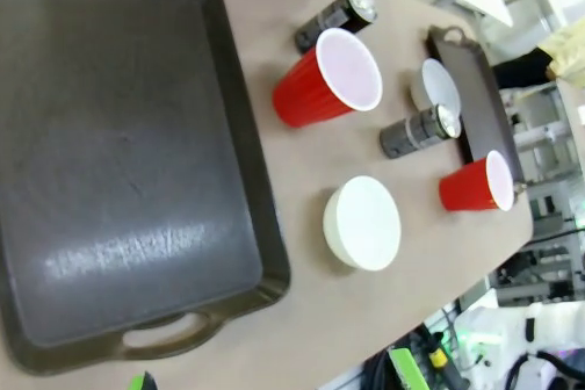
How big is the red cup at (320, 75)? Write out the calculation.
Real span ≈ 12.2 cm
Edge pixels: (276, 86), (375, 63)
Span in pixels = √((375 - 276)² + (86 - 63)²) = 102 px
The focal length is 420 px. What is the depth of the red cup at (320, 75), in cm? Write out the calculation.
Distance from the camera = focal length × real span / span in pixels = 420 × 12.2 / 102 = 50.2 cm
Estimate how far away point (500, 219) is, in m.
0.815
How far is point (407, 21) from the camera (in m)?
0.759
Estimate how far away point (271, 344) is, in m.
0.457
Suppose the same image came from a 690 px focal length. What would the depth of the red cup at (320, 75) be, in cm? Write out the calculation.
Distance from the camera = focal length × real span / span in pixels = 690 × 12.2 / 102 = 82.5 cm
